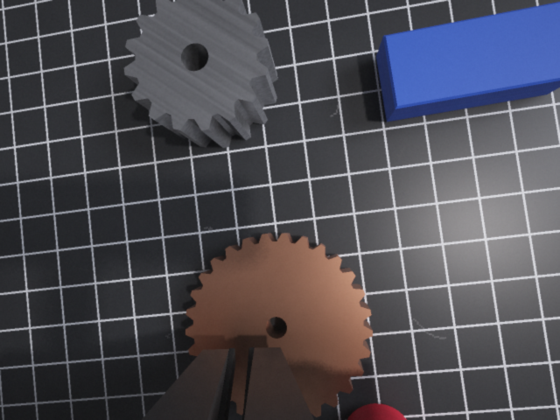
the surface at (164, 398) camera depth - 7.1 centimetres
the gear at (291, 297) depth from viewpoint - 10.4 centimetres
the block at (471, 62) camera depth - 9.7 centimetres
